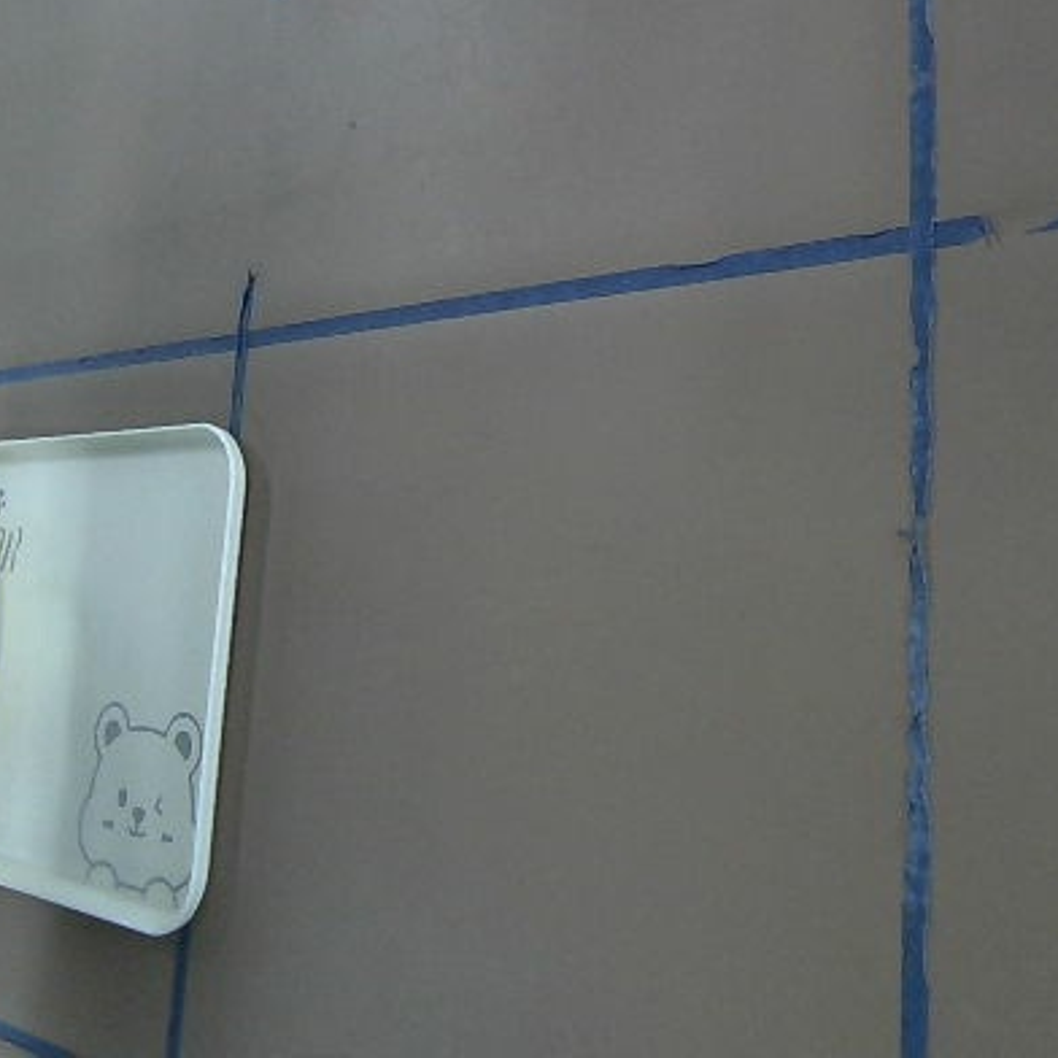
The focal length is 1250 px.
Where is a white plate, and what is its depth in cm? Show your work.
Location: (71, 800)
Edges: (28, 891), (71, 437)
Size in pixels = √((71 − 28)² + (891 − 437)²) = 456 px
Real size ≈ 26.8 cm
Depth = focal length × real size / size in pixels = 1250 × 26.8 / 456 = 73.5 cm
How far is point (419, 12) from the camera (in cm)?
65.0
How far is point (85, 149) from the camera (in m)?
0.835
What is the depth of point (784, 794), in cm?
45.5
